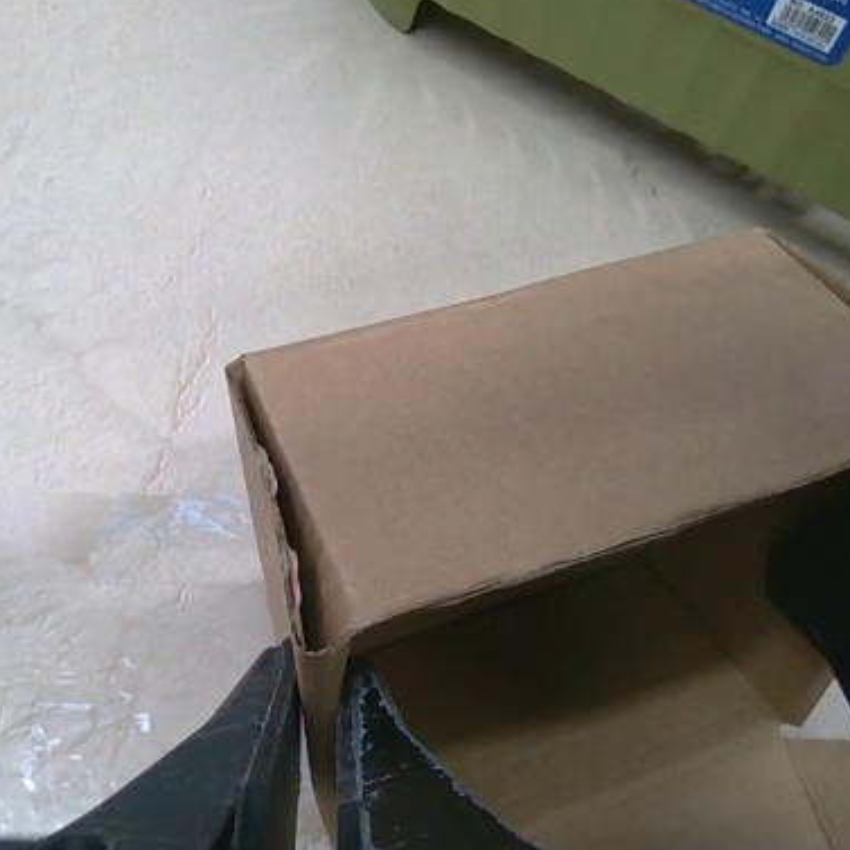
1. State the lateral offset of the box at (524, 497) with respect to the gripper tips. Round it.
3 centimeters right
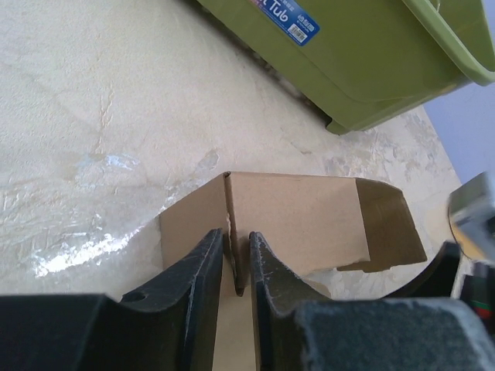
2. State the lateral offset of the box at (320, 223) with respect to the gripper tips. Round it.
5 centimeters right
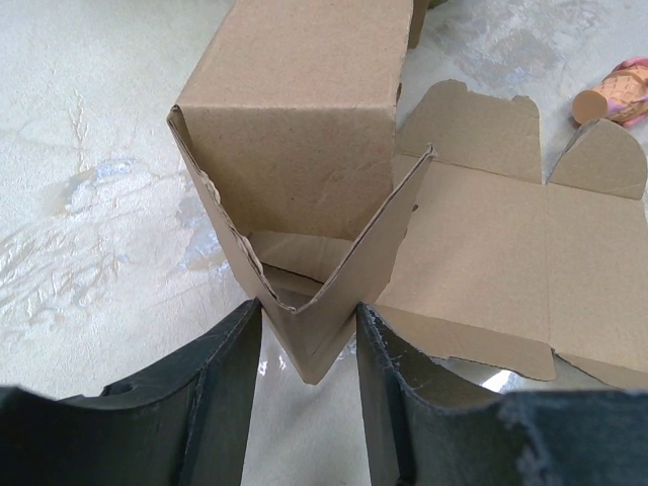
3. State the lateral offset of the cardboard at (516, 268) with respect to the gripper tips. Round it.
11 centimeters right
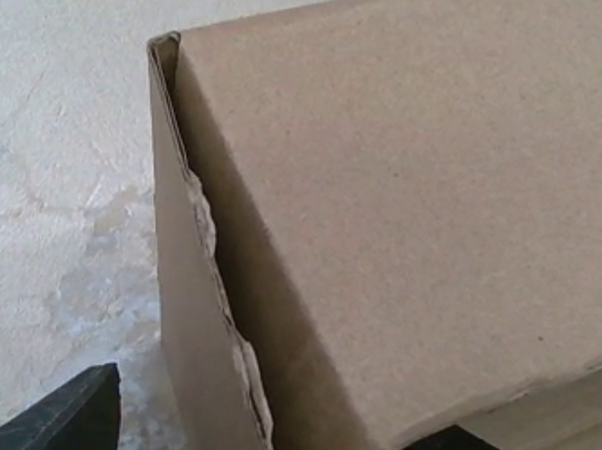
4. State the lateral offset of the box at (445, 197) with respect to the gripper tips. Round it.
3 centimeters right
